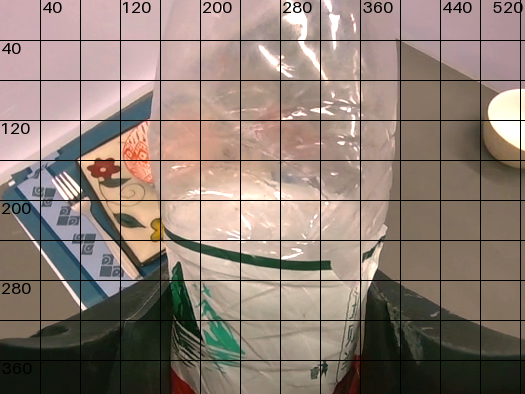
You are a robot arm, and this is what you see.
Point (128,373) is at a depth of 76 mm.
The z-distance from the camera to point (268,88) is 78 mm.
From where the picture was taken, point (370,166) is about 78 mm away.
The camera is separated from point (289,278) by 75 mm.
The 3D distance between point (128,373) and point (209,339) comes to 17 mm.
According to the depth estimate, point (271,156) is 77 mm from the camera.
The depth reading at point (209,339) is 82 mm.
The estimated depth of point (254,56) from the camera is 78 mm.
